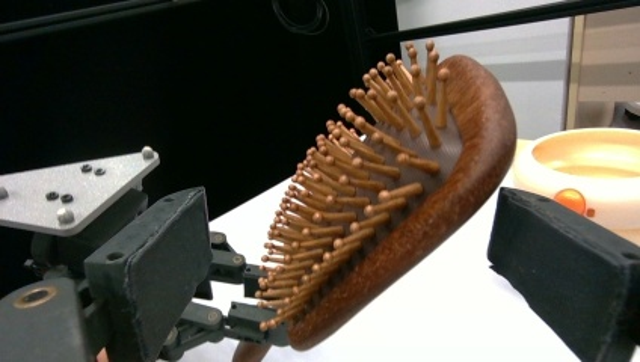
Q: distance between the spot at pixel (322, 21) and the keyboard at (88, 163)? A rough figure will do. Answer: can't see any keyboard
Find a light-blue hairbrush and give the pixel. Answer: not in the image
